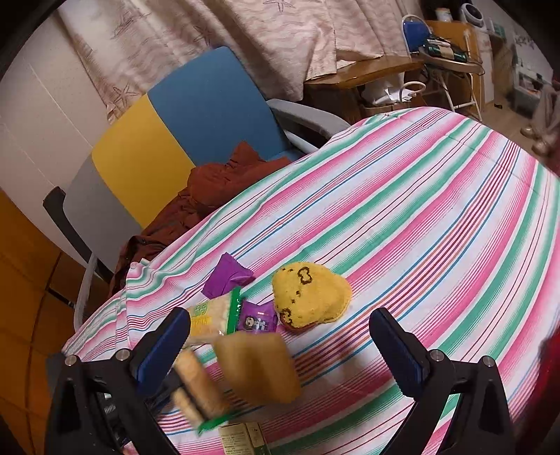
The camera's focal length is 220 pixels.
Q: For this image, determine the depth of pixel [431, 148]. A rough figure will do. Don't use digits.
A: ten inches
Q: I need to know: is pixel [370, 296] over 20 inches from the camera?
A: no
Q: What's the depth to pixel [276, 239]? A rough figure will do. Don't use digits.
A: eleven inches
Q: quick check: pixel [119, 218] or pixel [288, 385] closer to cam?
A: pixel [288, 385]
